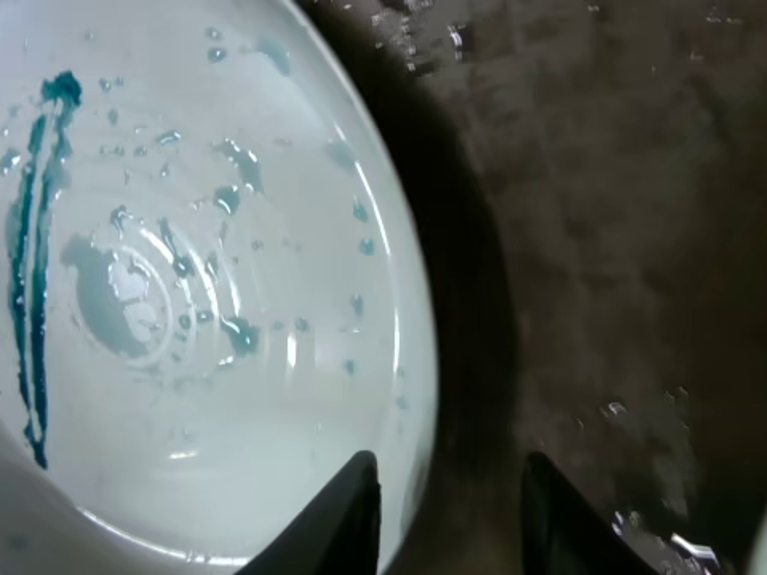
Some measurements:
Q1. In the wrist view, how should the gripper be shifted to sit in line with the plate at (190, 329)?
Options: left 6.4 cm, up 0.8 cm | right 6.4 cm, up 0.8 cm
A1. left 6.4 cm, up 0.8 cm

Q2. How far should I advance the hand so its fingertips are level with the plate at (190, 329)?
Options: 7.9 cm | 3.9 cm
A2. 3.9 cm

